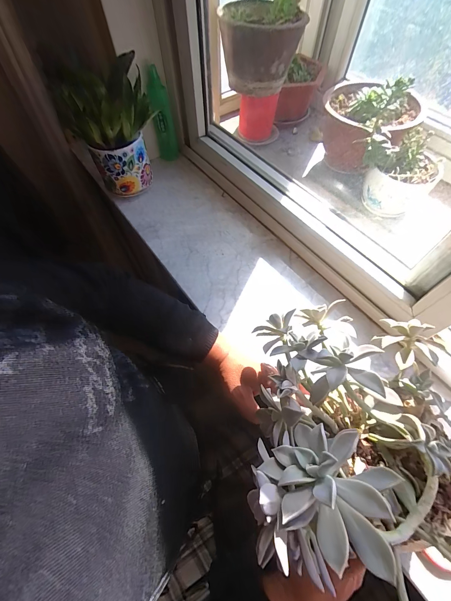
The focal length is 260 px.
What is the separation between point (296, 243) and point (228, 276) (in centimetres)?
16.9

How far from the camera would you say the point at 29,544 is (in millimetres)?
163

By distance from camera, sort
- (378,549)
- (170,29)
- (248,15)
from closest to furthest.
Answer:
(378,549) → (170,29) → (248,15)

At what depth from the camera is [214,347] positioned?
0.38 metres

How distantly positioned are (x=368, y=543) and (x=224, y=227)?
0.56 m

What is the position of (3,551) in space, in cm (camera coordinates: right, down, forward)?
(-12.8, 14.4, 15.0)

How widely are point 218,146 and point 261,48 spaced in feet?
0.69

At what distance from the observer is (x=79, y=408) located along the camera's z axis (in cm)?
23.0

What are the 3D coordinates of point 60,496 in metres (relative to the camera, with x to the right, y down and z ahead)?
(-0.121, 0.144, 0.191)

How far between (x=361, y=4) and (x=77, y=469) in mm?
1125

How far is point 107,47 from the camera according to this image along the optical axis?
20.79 inches

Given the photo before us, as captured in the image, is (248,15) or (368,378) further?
(248,15)

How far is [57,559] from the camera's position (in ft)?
0.56

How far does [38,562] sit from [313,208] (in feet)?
1.96

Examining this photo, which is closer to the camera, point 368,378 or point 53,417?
point 53,417

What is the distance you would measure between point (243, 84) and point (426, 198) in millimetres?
529

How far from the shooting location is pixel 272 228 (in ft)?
1.99

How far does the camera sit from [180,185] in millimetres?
692

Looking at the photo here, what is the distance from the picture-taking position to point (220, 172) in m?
0.67

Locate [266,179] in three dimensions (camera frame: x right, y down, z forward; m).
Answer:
(0.092, -0.270, 0.583)

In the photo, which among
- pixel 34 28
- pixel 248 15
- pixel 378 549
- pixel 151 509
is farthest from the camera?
pixel 34 28

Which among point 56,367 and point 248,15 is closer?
point 56,367

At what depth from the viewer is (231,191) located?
25.82 inches
